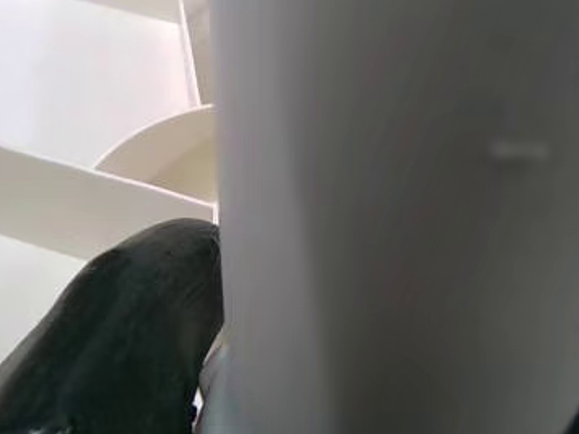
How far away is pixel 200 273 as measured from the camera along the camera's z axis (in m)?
0.08

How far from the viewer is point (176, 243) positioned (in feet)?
0.26

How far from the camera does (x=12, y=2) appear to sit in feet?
0.78

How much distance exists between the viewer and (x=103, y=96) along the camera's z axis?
8.00 inches

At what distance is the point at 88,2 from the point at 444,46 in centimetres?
22.6

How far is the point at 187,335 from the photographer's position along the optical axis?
0.243 feet

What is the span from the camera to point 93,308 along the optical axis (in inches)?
2.68

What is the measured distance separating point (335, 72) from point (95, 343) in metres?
0.04

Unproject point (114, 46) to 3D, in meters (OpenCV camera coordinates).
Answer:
(-0.059, -0.058, 0.223)

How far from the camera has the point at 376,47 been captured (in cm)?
4.2

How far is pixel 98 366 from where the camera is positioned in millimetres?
64

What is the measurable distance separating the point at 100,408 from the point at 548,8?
0.05 m

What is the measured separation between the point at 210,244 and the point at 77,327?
0.02 m

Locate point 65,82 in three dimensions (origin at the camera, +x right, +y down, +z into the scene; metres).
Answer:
(-0.069, -0.042, 0.208)

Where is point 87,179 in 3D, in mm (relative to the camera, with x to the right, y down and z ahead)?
(-43, -8, 145)

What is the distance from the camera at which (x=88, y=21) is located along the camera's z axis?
0.23 m
